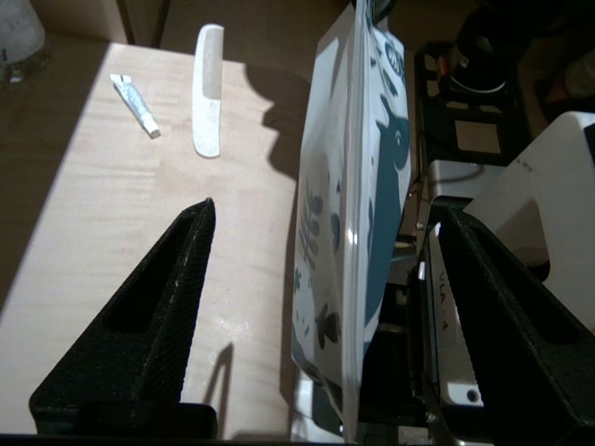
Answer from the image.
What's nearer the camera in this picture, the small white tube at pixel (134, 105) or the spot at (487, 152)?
the small white tube at pixel (134, 105)

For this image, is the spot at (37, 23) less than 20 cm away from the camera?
No

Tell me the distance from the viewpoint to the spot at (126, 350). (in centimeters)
The spot at (126, 350) sits about 7.3 cm away.

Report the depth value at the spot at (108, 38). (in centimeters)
The depth is 39.3 cm.

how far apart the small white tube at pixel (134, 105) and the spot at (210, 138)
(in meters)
roughly 0.072 m

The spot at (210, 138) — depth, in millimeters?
Around 359 mm.

